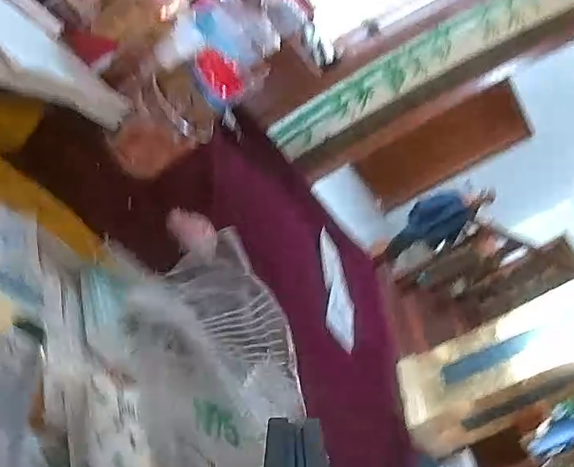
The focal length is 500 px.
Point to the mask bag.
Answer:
(207, 359)

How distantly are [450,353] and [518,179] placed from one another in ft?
7.966

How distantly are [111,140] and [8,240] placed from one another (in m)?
0.220

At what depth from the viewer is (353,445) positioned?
0.566m

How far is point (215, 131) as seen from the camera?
2.258 ft

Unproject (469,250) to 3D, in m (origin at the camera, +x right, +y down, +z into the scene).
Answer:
(1.402, 0.109, 3.638)

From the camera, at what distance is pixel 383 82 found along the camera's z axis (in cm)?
151.4

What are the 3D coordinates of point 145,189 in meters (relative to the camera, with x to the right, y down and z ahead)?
(-0.138, -0.045, 0.473)

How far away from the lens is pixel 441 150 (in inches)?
181.83

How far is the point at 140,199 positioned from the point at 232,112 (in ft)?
1.169

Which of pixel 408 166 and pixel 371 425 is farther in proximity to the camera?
pixel 408 166

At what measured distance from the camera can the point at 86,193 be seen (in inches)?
15.58

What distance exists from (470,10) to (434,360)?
175.9 cm

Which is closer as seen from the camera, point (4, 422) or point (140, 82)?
point (4, 422)

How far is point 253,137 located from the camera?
0.805m

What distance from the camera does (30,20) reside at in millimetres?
369

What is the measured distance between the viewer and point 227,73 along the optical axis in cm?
44.0

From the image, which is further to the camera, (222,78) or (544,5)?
(544,5)
